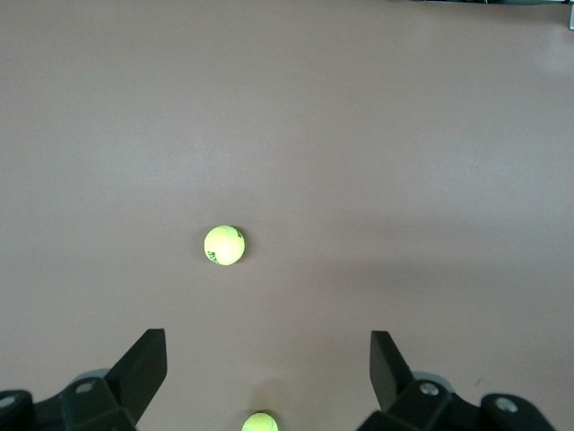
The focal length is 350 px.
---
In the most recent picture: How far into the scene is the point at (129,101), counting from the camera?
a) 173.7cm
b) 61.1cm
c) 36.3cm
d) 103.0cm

b

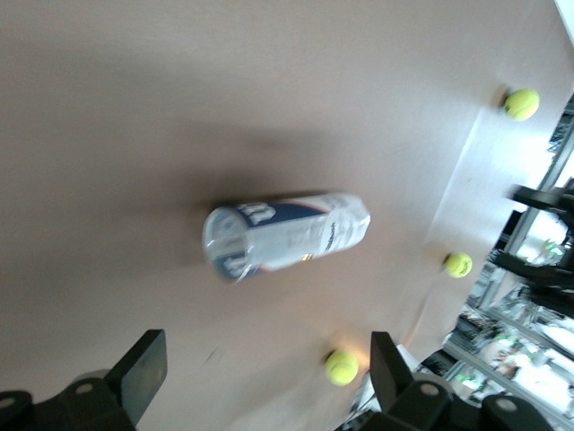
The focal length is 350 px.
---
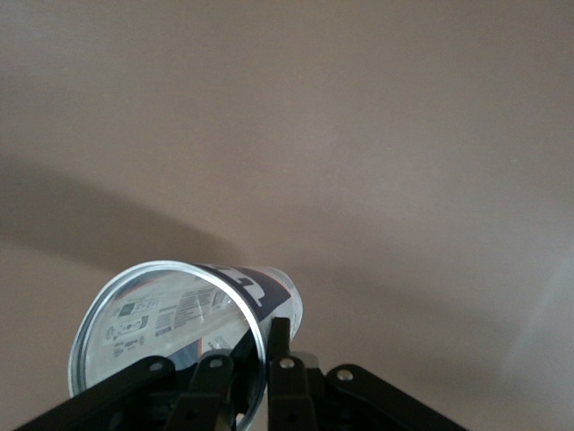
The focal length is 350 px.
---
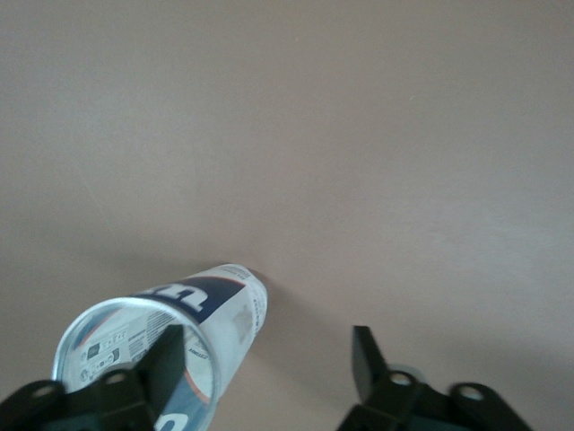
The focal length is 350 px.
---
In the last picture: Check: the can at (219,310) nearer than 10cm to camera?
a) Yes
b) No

b

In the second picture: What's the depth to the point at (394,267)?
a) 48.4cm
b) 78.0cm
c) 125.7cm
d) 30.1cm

b

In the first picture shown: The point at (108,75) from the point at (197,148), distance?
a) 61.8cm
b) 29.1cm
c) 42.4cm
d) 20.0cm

d

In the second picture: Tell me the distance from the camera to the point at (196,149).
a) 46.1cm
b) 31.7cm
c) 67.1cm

b

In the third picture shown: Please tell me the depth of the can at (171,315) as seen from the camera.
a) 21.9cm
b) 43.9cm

a

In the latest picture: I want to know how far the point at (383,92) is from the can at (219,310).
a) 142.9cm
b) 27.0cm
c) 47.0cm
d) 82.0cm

b

